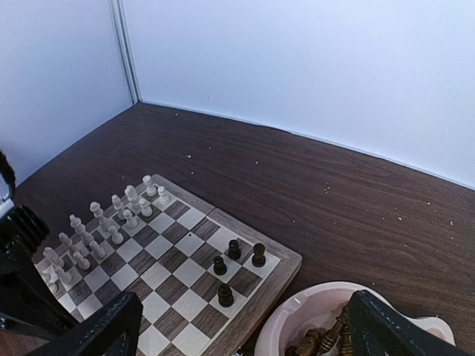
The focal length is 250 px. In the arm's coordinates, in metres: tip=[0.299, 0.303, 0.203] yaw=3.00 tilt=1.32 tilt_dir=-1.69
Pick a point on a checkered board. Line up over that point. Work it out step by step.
Checkered board: at (162, 262)
Going straight down, the gripper lands: below the image
Gap right in the image ≈ -0.114 m
Gap up in the image ≈ 0.123 m
Image right, in the arm's axes = (cos(yaw), sin(yaw)) = (cos(3.00), sin(3.00)) = (-0.990, 0.141)
Image up, in the arm's axes = (-sin(yaw), cos(yaw)) = (-0.141, -0.990)
Move = gap right × image right + gap up × image up = -0.114 × (-0.990, 0.141) + 0.123 × (-0.141, -0.990) = (0.096, -0.138) m
Goal = tip + move = (0.299, 0.303) + (0.096, -0.138) = (0.395, 0.165) m
Length of the move = √(0.096² + (-0.138)²) = 0.168 m
Lined up to begin with (within 0.02 m)? 0.168 ≥ 0.02, so no
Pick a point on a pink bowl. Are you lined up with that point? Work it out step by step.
Pink bowl: at (314, 308)
Going straight down, the gripper lands: below the image
Gap right in the image ≈ 0.063 m
Gap up in the image ≈ 0.061 m
Image right, in the arm's axes = (cos(yaw), sin(yaw)) = (cos(3.00), sin(3.00)) = (-0.990, 0.141)
Image up, in the arm's axes = (-sin(yaw), cos(yaw)) = (-0.141, -0.990)
Move = gap right × image right + gap up × image up = 0.063 × (-0.990, 0.141) + 0.061 × (-0.141, -0.990) = (-0.071, -0.052) m
Goal = tip + move = (0.299, 0.303) + (-0.071, -0.052) = (0.228, 0.251) m
Length of the move = √((-0.071)² + (-0.052)²) = 0.088 m
Lined up (within 0.02 m)? 0.088 ≥ 0.02, so no
